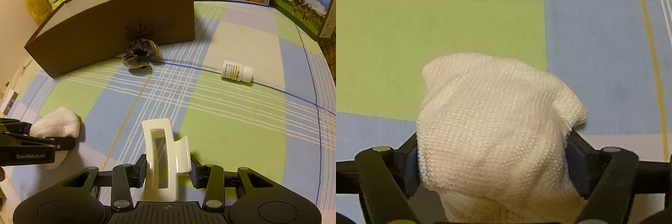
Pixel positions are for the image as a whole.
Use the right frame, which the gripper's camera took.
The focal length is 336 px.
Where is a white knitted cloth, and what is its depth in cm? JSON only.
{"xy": [502, 123], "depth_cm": 12.8}
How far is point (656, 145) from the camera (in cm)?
17.1
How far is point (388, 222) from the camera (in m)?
0.066
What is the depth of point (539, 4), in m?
0.195
